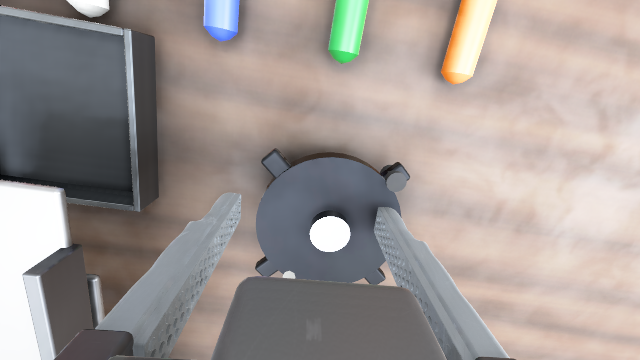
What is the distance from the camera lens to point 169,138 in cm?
18.4

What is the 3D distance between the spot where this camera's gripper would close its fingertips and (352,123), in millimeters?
66

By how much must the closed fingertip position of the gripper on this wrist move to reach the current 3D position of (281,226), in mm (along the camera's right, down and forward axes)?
(-17, 9, 3)

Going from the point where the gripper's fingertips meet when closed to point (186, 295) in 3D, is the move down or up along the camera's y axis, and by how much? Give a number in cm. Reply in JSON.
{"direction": "down", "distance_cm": 1.8}

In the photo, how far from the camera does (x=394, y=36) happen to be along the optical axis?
0.551ft

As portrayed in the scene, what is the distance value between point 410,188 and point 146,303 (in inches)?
6.73

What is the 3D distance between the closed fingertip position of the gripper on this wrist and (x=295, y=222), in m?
0.011

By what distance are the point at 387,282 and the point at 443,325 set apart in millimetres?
151

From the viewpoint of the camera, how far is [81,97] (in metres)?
0.168

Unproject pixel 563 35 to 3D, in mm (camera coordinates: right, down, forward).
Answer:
(150, -89, 171)

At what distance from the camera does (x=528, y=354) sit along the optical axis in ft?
0.865

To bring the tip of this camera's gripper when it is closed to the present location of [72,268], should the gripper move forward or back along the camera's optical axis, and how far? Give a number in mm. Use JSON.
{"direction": "back", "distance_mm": 57}

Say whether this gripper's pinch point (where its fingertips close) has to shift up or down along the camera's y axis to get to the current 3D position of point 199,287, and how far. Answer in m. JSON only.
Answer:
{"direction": "down", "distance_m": 0.020}

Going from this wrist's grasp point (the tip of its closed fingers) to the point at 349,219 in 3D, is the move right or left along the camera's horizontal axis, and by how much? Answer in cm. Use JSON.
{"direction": "right", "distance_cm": 2.4}

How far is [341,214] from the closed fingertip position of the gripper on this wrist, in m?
0.019

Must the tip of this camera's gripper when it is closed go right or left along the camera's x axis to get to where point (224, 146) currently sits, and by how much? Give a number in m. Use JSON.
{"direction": "left", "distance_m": 0.058}

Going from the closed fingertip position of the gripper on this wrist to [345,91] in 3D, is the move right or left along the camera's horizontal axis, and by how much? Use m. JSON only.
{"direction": "right", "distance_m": 0.023}

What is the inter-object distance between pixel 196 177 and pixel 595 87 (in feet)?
0.897

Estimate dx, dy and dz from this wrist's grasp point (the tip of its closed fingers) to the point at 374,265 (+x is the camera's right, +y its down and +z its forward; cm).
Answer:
(4.2, 3.6, 1.5)

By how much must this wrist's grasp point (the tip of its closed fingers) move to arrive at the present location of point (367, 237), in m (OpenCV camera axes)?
(0.036, 0.016, 0.008)
